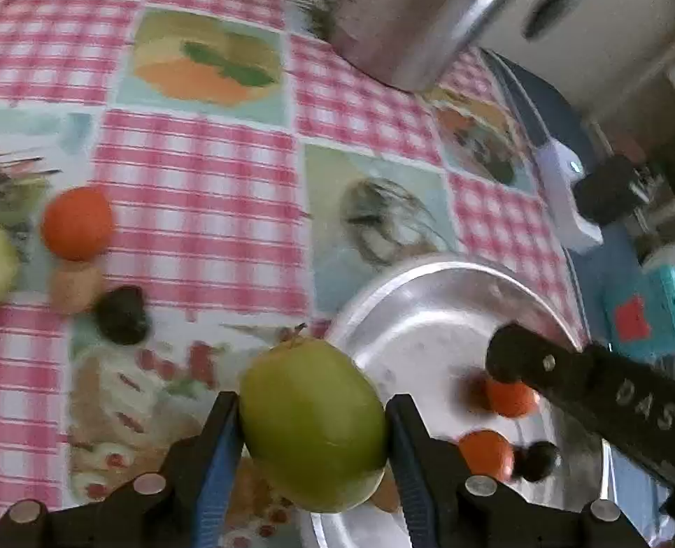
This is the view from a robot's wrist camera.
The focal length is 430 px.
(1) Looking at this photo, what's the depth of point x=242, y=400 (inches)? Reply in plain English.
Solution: The distance from the camera to point x=242, y=400 is 4.2 inches.
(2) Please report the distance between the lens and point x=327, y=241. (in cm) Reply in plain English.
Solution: Point x=327, y=241 is at a depth of 24.8 centimeters.
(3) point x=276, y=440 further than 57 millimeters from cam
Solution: yes
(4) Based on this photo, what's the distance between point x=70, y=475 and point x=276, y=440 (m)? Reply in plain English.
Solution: Measured in 3D, the distance from point x=70, y=475 to point x=276, y=440 is 0.117 meters.
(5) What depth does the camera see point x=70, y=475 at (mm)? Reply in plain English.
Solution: In camera coordinates, point x=70, y=475 has a depth of 142 millimeters.
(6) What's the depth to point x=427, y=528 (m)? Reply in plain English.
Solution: Point x=427, y=528 sits 0.068 meters from the camera.
